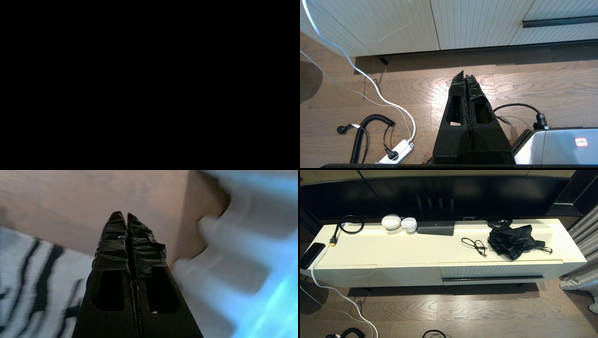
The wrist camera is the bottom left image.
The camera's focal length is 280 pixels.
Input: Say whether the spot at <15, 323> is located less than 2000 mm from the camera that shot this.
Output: yes
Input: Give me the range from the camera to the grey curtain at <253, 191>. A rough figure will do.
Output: approximately 888 mm
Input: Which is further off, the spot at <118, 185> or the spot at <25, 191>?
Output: the spot at <118, 185>
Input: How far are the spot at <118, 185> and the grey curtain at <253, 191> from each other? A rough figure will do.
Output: approximately 405 mm
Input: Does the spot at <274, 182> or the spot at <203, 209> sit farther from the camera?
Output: the spot at <203, 209>
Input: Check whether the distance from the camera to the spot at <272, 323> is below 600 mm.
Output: no
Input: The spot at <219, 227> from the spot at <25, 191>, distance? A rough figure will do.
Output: approximately 609 mm
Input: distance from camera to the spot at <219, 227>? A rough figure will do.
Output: approximately 950 mm
